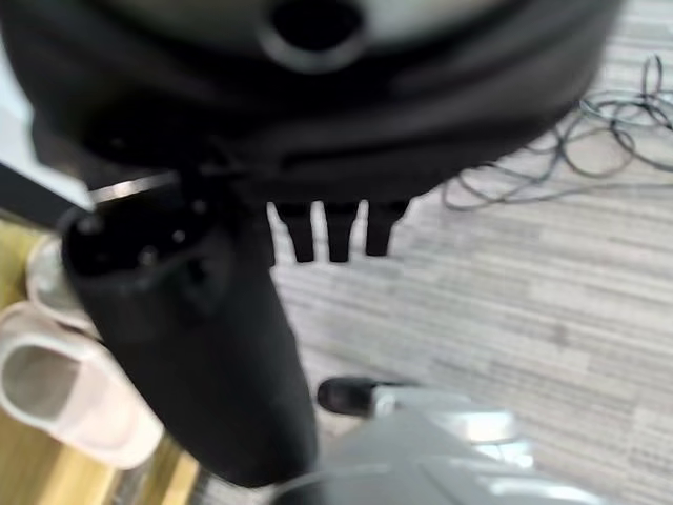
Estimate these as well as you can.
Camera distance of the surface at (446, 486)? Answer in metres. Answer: 0.107
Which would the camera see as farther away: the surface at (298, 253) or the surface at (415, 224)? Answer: surface at (415, 224)
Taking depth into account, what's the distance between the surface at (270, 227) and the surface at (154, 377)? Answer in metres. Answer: 0.040
